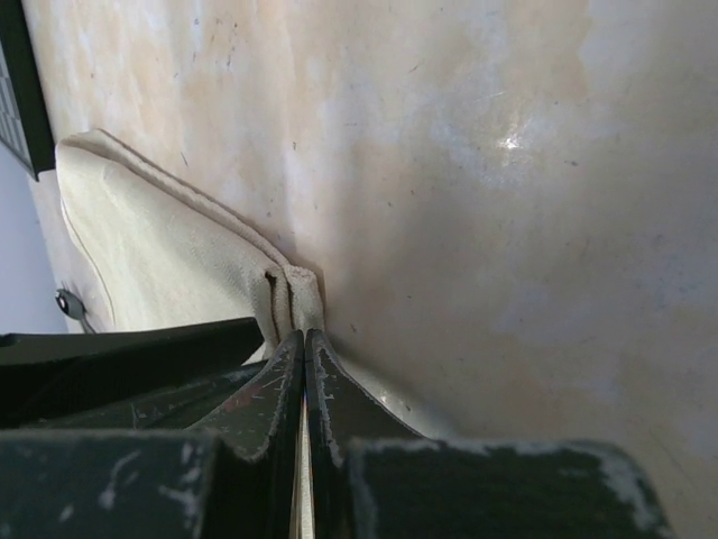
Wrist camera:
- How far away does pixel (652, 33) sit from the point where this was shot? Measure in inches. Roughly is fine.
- About 3 in
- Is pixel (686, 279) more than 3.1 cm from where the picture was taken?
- Yep
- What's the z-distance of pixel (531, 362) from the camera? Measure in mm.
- About 96 mm
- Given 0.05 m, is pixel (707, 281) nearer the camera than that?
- Nope
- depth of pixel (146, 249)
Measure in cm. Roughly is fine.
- About 25 cm
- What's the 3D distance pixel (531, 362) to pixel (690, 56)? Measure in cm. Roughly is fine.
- About 6 cm
